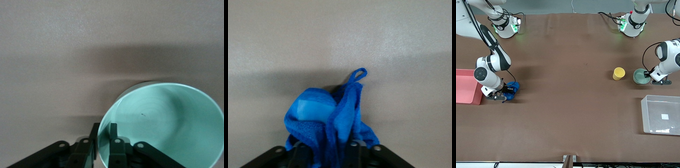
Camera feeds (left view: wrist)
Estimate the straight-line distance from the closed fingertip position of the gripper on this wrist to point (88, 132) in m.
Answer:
0.024

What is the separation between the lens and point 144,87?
0.397 ft

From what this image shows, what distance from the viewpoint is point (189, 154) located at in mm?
149

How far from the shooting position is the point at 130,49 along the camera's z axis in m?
0.143

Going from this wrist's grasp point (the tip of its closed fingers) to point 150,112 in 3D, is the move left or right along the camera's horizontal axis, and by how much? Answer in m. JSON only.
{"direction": "right", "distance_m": 0.056}

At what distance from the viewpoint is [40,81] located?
0.506 ft

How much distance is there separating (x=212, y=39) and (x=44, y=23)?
0.566 feet

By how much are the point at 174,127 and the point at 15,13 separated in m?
0.217

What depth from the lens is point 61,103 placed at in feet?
0.534

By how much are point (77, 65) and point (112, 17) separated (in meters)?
0.061

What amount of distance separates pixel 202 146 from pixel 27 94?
0.204m

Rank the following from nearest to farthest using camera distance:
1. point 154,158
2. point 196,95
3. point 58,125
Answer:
point 154,158 → point 196,95 → point 58,125

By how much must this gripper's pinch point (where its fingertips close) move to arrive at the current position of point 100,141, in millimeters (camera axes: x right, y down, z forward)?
(-2, -8, -33)

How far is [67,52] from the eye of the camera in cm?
14.4

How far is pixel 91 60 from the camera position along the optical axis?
147 millimetres

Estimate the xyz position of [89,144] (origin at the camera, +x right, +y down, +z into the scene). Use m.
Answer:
(-0.020, 0.050, 0.114)

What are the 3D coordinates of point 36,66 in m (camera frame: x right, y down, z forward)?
(-0.085, -0.021, 0.149)

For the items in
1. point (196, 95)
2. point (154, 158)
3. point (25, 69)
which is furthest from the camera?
point (25, 69)

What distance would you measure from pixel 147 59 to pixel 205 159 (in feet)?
0.384

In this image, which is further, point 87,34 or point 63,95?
point 63,95

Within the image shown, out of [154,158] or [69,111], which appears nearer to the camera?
[154,158]

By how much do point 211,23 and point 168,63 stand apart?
0.056 meters

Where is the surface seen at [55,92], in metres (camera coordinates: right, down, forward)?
(-0.068, 0.008, 0.158)

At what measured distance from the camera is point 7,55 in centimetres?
14.6

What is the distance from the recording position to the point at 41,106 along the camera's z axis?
0.539 ft

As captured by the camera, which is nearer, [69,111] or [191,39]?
[191,39]
